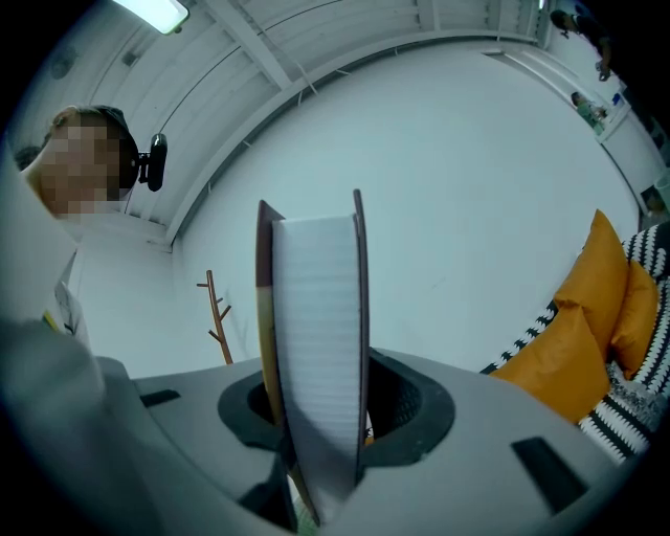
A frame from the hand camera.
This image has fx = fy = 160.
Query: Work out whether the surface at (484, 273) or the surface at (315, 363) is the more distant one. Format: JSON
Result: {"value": "surface at (484, 273)"}
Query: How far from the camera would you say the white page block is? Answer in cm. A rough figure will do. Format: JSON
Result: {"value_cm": 8}
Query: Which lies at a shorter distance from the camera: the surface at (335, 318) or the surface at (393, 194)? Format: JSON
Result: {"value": "surface at (335, 318)"}
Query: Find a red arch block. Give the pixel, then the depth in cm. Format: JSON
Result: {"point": null, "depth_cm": null}
